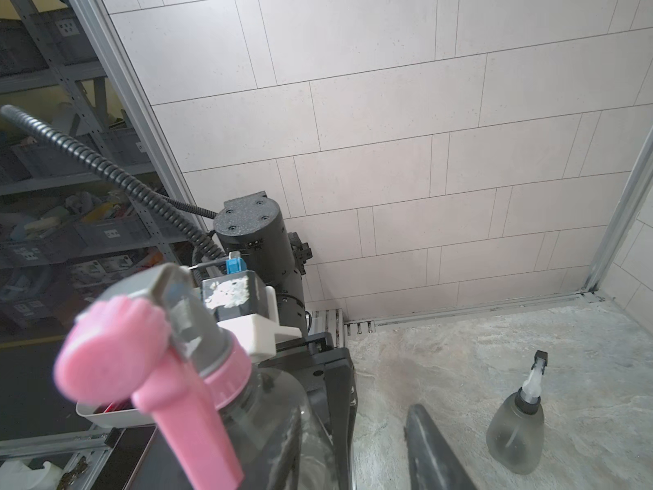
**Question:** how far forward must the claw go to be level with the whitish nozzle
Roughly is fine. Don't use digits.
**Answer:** twenty-three centimetres

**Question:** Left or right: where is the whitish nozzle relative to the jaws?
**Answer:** right

